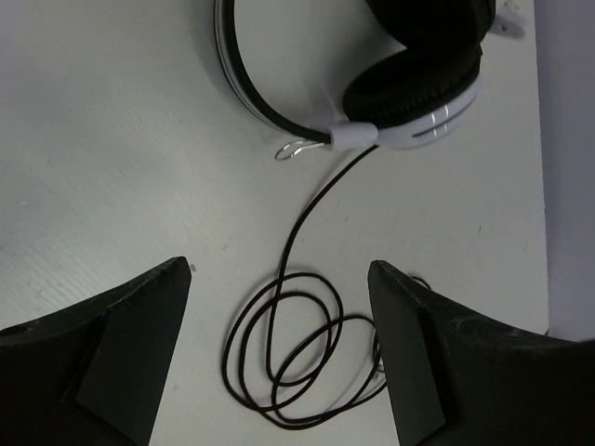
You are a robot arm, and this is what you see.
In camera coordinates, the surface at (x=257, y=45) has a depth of 254mm.
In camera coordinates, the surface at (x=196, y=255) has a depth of 275mm.
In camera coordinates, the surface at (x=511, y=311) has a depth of 661mm.
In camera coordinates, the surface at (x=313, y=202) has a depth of 323mm.
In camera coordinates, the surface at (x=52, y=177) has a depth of 209mm.
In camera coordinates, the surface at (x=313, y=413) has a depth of 414mm.
